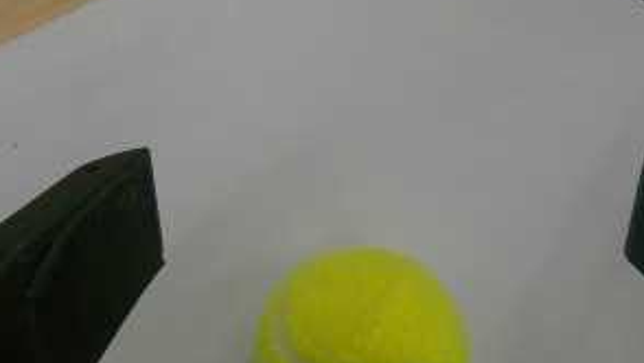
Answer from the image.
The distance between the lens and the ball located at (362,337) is 12.4 cm.
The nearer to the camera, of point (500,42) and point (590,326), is point (590,326).
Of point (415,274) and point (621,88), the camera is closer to point (415,274).
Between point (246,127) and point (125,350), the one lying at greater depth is point (246,127).
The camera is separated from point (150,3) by 25.6 cm.
